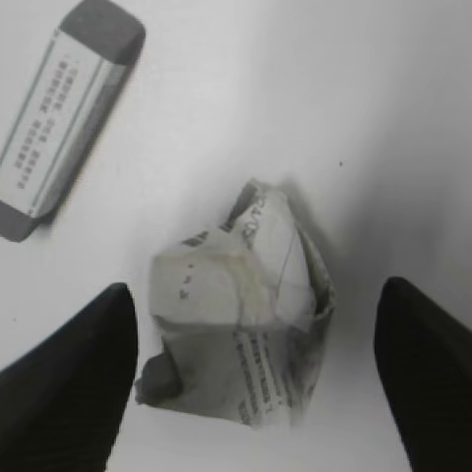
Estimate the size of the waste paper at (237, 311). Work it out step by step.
Physical size ~ 6.0 cm
Edge pixels: (217, 417), (263, 183)
Size in pixels = sqrt((263 - 217)**2 + (417 - 183)**2) = 238 px
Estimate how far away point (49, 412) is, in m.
0.074
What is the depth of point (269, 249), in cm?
11.2
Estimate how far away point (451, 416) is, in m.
0.081
